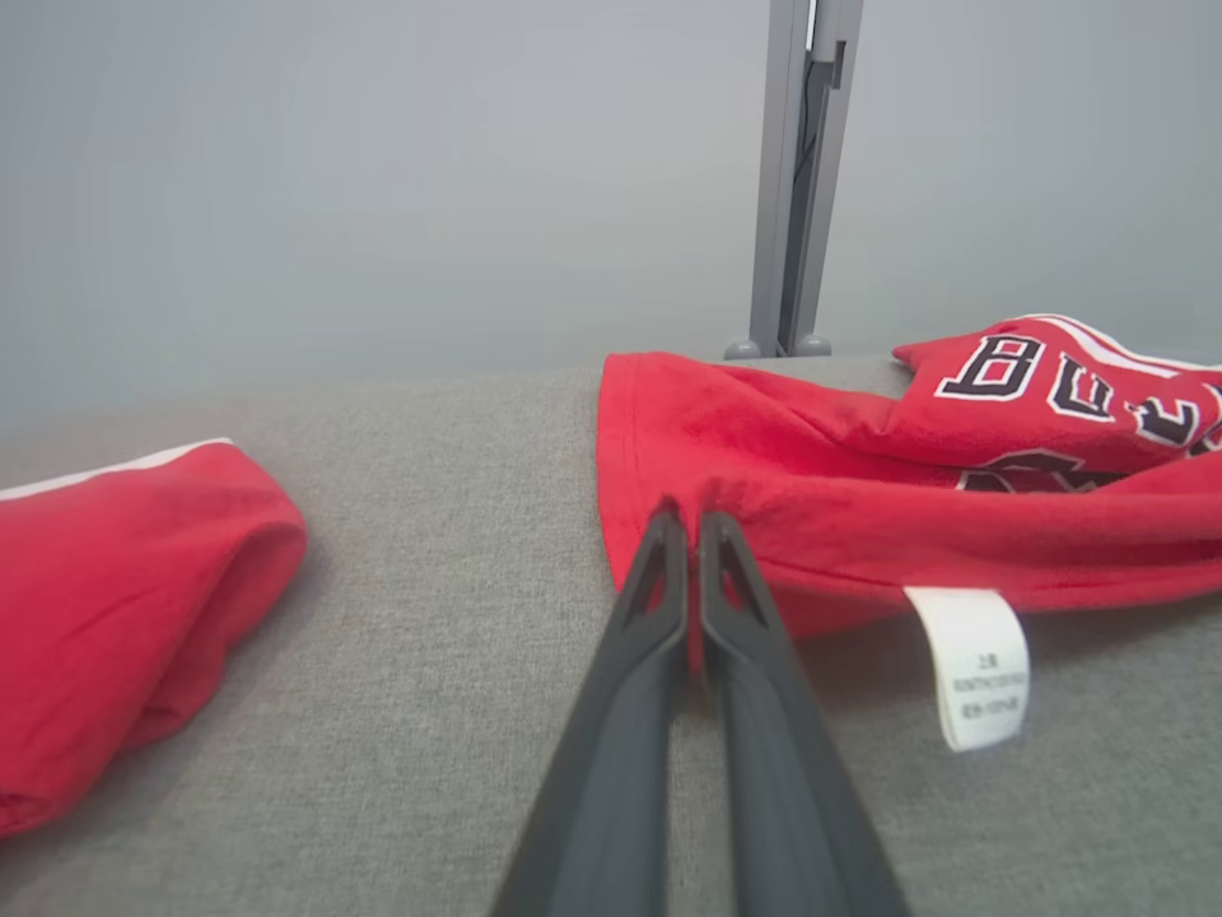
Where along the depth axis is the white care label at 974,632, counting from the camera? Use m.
Roughly 0.121 m.

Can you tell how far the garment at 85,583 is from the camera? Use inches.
Looks like 5.7 in.

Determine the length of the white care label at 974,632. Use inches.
About 1.2 in, I think.

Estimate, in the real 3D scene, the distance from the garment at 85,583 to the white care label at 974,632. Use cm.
~20.5 cm

